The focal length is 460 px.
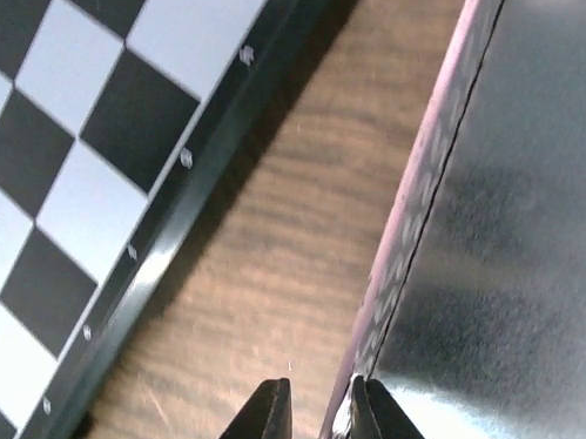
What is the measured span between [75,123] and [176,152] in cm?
3.7

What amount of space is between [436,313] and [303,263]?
40 mm

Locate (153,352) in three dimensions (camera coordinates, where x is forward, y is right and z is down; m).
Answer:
(0.153, -0.047, 0.045)

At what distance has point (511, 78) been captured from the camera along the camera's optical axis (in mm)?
110

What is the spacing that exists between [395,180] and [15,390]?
14.2 centimetres

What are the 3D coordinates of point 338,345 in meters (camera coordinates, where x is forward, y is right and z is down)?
(0.129, 0.013, 0.036)

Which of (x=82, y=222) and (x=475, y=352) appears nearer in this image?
(x=475, y=352)

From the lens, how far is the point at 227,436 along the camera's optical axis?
0.221 feet

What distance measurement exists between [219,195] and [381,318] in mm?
61

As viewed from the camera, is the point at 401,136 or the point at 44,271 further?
the point at 44,271

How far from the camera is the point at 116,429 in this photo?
160 millimetres

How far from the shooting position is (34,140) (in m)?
0.148

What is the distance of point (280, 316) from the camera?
0.136 metres

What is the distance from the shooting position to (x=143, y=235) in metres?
0.133

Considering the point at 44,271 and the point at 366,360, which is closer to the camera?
the point at 366,360

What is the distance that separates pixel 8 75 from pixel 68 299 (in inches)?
2.94

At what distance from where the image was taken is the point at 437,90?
0.114 m

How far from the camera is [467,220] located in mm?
112

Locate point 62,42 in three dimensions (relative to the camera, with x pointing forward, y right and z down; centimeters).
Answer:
(14.3, -7.0, -5.4)

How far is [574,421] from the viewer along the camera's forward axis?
102 millimetres

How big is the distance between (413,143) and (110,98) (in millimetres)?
88
